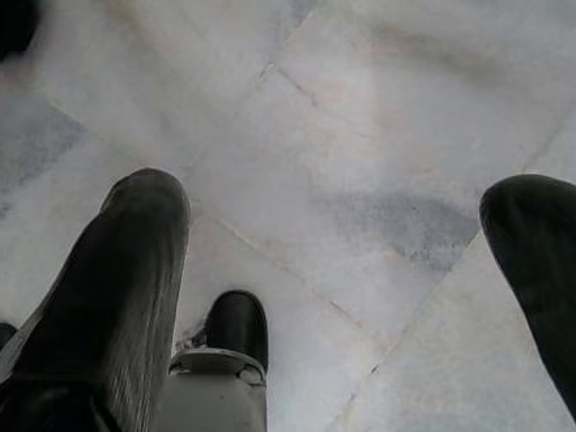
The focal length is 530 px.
1. So how far away from us is the spot at (401, 427) in this picture?
A) 62.7 centimetres B) 29.1 centimetres C) 291.1 centimetres D) 135.1 centimetres
A) 62.7 centimetres
2. what depth is the spot at (247, 272) at
A) 32.4 centimetres B) 62.4 centimetres
B) 62.4 centimetres
3. Is the camera more than 44 centimetres away from the spot at (62, 48)?
A) Yes B) No
A) Yes
4. How far does the spot at (515, 119) lie from the point of view of this shot?
A) 123.9 centimetres B) 238.4 centimetres C) 64.3 centimetres
C) 64.3 centimetres
5. How far away from the viewer does the spot at (290, 373) sit?
A) 62.4 centimetres B) 163.7 centimetres C) 101.1 centimetres D) 265.1 centimetres
A) 62.4 centimetres
6. Please tell me the depth of the spot at (318, 213) as seen from the camera.
A) 62.9 centimetres B) 40.0 centimetres
A) 62.9 centimetres
